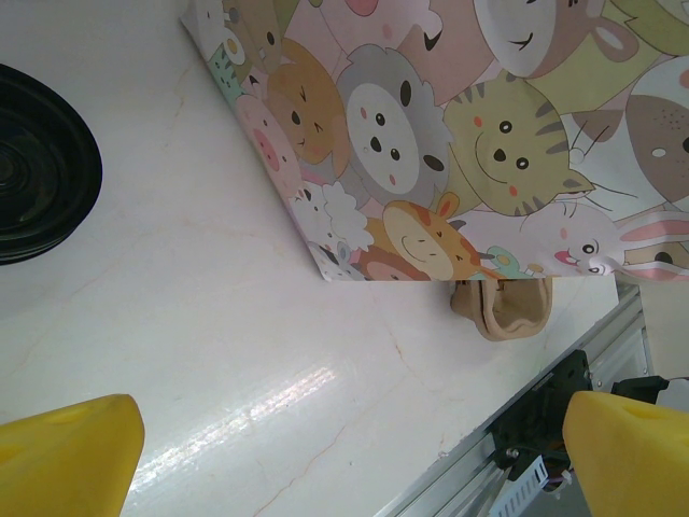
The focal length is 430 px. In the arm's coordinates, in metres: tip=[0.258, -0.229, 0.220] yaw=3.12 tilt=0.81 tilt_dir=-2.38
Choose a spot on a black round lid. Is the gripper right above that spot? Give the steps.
Black round lid: at (51, 169)
Spot straight below the gripper: (154, 340)
Offset right in the image ≈ -0.057 m
Offset up in the image ≈ 0.091 m
Image right, in the arm's axes = (cos(yaw), sin(yaw)) = (cos(3.12), sin(3.12)) = (-1.000, 0.022)
Image up, in the arm's axes = (-sin(yaw), cos(yaw)) = (-0.022, -1.000)
Move = offset right × image right + offset up × image up = -0.057 × (-1.000, 0.022) + 0.091 × (-0.022, -1.000) = (0.055, -0.092) m
Goal = tip + move = (0.258, -0.229) + (0.055, -0.092) = (0.313, -0.321) m
Length of the move = √(0.055² + (-0.092)²) = 0.107 m
Lined up (within 0.02 m)? 0.107 ≥ 0.02, so no
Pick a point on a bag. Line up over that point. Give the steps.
Bag: at (436, 139)
Spot straight below the gripper: (154, 340)
Offset right in the image ≈ 0.066 m
Offset up in the image ≈ 0.086 m
Image right, in the arm's axes = (cos(yaw), sin(yaw)) = (cos(3.12), sin(3.12)) = (-1.000, 0.022)
Image up, in the arm's axes = (-sin(yaw), cos(yaw)) = (-0.022, -1.000)
Move = offset right × image right + offset up × image up = 0.066 × (-1.000, 0.022) + 0.086 × (-0.022, -1.000) = (-0.068, -0.085) m
Goal = tip + move = (0.258, -0.229) + (-0.068, -0.085) = (0.190, -0.314) m
Length of the move = √((-0.068)² + (-0.085)²) = 0.109 m
Already lined up (within 0.02 m)? 0.109 ≥ 0.02, so no
